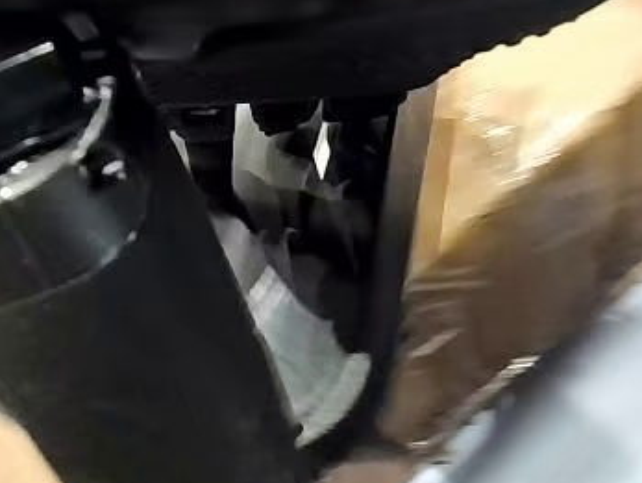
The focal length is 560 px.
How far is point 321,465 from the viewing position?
0.301 ft

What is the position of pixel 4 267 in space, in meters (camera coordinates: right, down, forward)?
(-0.031, 0.003, 0.050)

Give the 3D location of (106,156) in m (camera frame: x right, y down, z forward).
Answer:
(-0.020, -0.008, 0.051)

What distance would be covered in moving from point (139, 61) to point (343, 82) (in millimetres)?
24

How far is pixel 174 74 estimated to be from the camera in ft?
0.206

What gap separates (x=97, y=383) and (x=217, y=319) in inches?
0.59

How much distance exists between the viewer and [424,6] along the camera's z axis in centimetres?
5.7

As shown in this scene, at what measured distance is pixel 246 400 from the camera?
6.7 centimetres

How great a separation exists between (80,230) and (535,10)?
2.01 inches

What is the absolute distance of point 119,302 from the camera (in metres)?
0.055

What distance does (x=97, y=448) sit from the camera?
2.44 inches

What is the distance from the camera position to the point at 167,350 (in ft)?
0.194

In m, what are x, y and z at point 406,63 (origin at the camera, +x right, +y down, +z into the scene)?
(0.010, -0.020, 0.067)

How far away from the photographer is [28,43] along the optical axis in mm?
52

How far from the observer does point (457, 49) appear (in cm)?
6.6

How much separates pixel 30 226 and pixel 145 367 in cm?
2.0
